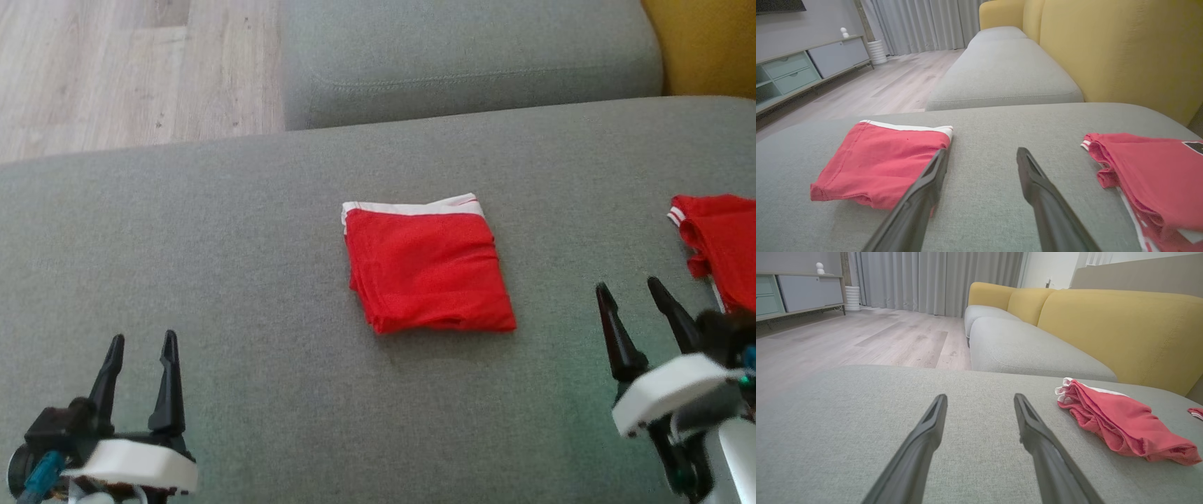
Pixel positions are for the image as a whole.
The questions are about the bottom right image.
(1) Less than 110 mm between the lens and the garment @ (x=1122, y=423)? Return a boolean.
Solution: False
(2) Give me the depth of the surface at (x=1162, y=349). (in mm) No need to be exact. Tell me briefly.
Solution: 599 mm from the camera.
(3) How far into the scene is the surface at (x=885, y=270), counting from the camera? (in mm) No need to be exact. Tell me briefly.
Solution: Roughly 2981 mm.
